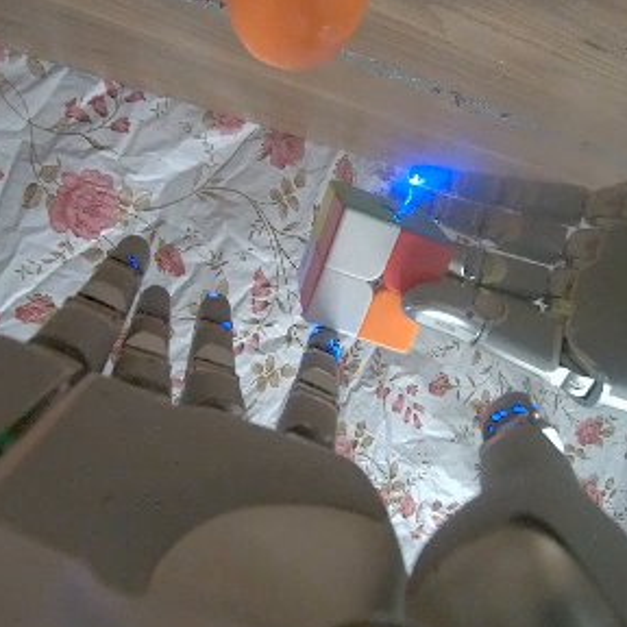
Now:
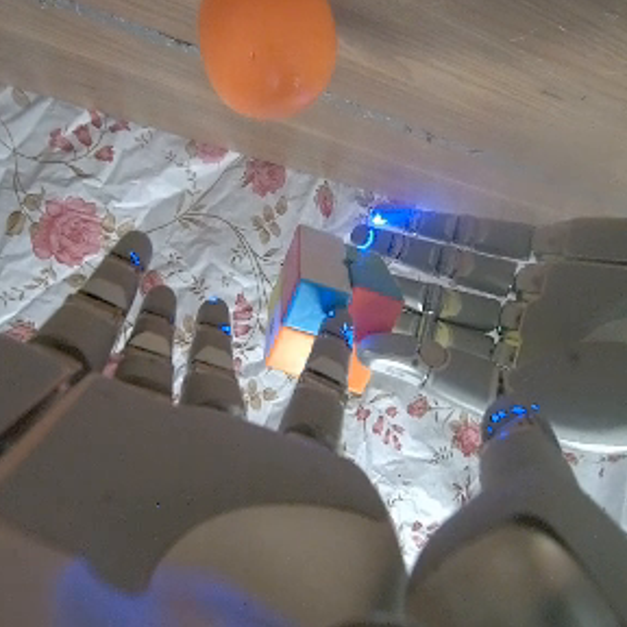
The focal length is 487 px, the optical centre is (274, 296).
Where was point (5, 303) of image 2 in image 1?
[23, 277]
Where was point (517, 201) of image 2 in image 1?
[546, 171]
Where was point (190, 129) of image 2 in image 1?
[207, 98]
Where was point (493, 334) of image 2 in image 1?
[539, 302]
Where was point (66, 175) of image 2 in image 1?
[82, 146]
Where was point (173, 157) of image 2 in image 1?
[189, 129]
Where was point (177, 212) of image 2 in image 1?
[194, 185]
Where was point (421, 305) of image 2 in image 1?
[463, 270]
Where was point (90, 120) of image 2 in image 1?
[105, 91]
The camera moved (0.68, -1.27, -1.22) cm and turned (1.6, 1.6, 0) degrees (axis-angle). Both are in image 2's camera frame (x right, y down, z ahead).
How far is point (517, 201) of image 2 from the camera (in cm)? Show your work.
Same point in image 1: (546, 171)
Lens distortion: small, but non-square pixels can throw off triangulation
Depth by eye ≈ 64.4 cm
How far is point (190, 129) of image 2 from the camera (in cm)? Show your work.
Same point in image 1: (207, 98)
Lens distortion: small, but non-square pixels can throw off triangulation
Depth by eye ≈ 59.1 cm
